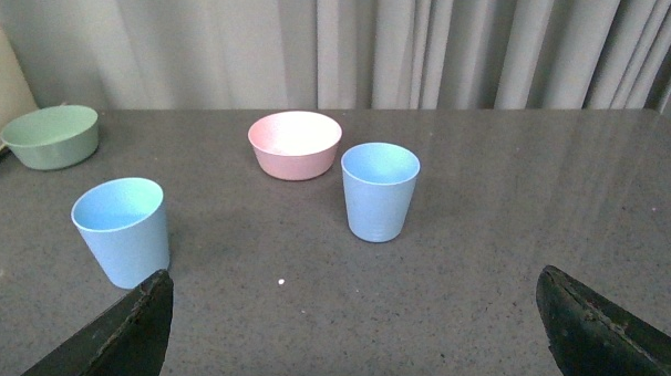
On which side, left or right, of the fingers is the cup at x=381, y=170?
right
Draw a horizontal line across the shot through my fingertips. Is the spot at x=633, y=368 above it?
no
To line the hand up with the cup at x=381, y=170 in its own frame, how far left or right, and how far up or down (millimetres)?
60 to the right, 160 down
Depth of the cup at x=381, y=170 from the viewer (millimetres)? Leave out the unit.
478
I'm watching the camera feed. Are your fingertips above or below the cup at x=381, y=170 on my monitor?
below
